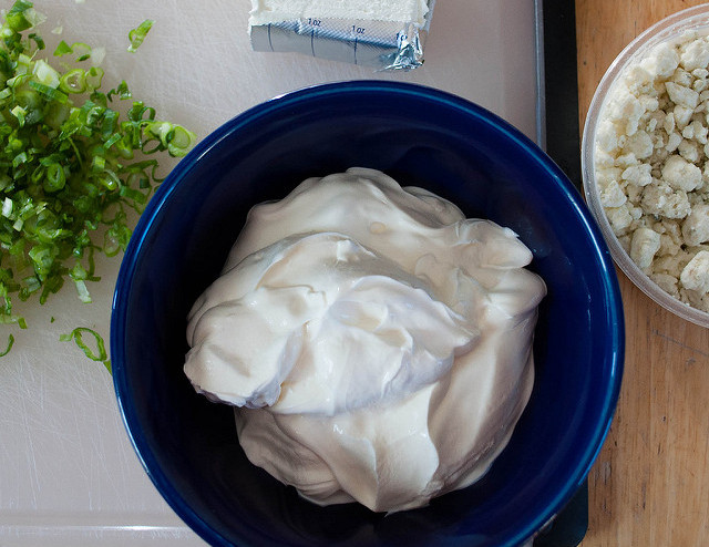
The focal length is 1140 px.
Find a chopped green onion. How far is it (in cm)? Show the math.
Pixel: (85, 348)
Endpoints: (71, 331), (110, 361)
Size in the image = √((110 - 71)² + (361 - 331)²) = 49 px
True size ≈ 1.5 cm
Distance = focal length · true size / size in the image = 1140 · 1.5 / 49 = 34.9 cm
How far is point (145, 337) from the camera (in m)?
0.311
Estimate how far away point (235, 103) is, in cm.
36.3
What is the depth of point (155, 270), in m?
0.312
